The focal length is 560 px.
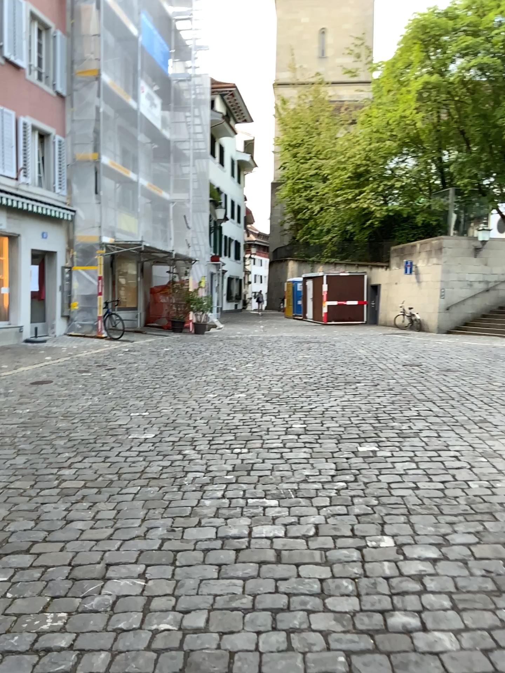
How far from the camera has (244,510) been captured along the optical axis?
3.19m

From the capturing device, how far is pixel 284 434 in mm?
4820

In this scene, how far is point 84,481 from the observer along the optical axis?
3.74 metres

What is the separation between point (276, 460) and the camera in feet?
13.5

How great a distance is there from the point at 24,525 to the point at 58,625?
1.05 m

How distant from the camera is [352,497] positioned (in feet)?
11.0

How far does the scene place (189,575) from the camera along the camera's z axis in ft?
8.17

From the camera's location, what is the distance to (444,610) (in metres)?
2.19

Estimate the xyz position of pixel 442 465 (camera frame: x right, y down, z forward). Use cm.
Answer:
(130, 91, 387)

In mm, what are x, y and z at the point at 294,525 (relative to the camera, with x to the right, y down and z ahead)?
(218, 1017, 2971)

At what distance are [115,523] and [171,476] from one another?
766 mm

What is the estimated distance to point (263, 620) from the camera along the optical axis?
216 cm

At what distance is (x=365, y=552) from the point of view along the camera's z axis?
266cm

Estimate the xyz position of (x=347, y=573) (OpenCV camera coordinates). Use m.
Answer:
(0.42, 1.06, 2.48)

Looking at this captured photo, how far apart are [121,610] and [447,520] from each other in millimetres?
1718
